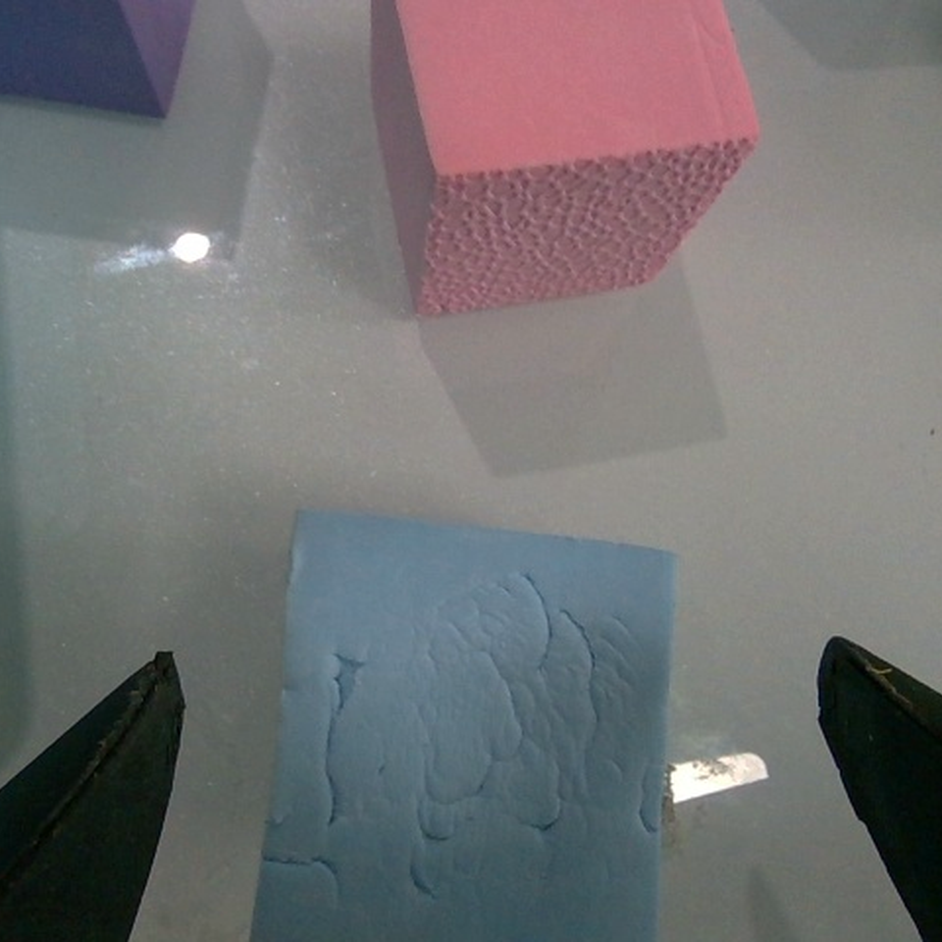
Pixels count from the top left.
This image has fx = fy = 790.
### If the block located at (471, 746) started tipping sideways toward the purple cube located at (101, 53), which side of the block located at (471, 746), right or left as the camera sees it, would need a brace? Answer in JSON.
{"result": "left"}

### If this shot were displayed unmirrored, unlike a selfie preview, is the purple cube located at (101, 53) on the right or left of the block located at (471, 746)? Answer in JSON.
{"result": "left"}

